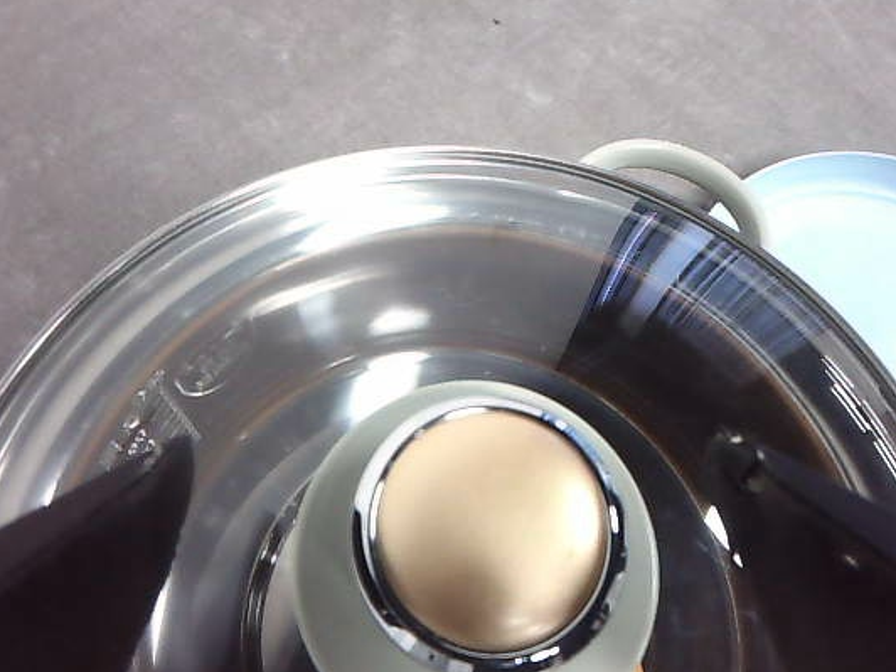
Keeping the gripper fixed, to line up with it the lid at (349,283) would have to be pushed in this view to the right.
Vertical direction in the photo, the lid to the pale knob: down.
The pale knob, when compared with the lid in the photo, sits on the right.
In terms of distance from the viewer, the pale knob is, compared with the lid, closer.
